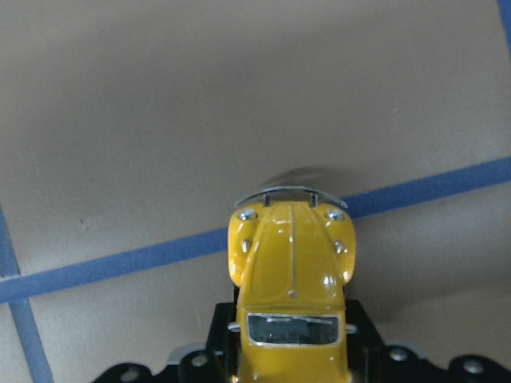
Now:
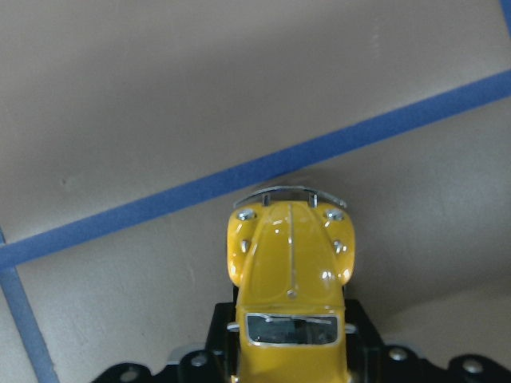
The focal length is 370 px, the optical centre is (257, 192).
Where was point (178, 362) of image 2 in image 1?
on the gripper
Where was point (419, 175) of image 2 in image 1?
[426, 247]
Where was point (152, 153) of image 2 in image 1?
[169, 202]
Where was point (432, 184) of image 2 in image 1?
[438, 256]
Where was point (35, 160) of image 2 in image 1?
[55, 198]
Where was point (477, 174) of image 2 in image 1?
[482, 250]
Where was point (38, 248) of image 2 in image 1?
[52, 283]
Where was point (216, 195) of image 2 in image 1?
hidden
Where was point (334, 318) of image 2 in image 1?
moved
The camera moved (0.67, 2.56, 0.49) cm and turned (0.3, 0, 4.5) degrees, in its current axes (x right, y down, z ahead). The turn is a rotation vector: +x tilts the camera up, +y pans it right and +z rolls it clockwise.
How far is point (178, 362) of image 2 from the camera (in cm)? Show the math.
Match in image 1: it moves with the camera, so can't triangulate
Estimated depth ≈ 11.2 cm
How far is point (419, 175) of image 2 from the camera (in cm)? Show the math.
Match in image 1: (426, 247)
Lens distortion: small
Without the rotation = (426, 247) rotated by (-0.3, 0, -4.5) degrees = (430, 236)
Parallax in y = 236 - 175 = 61 px
Pixels from centre = 236 - 192 = 44 px
Depth = (focal length · move down - pixels from centre · move ahead) / parallax = (370 · 2.56 - 44 · 0.49) / 61 = (947.2 - 21.56) / 61 = 925.64 / 61 = 15.2 cm
